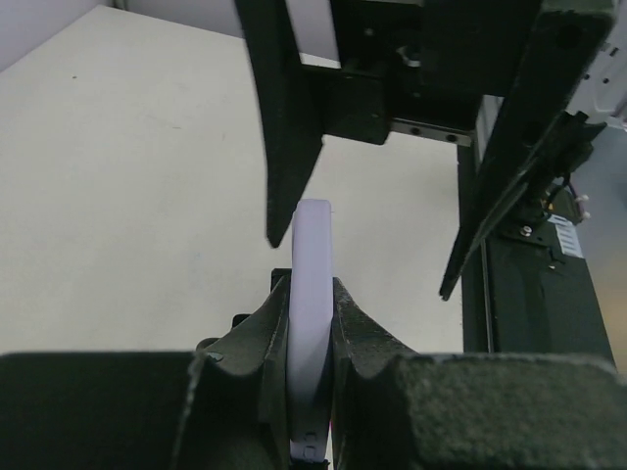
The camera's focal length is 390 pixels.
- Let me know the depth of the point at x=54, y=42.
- 62.6 cm
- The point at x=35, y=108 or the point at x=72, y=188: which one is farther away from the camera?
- the point at x=35, y=108
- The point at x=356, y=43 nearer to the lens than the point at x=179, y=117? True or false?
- true
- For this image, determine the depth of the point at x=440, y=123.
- 20.9 cm
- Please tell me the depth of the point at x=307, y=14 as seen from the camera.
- 71.1 cm
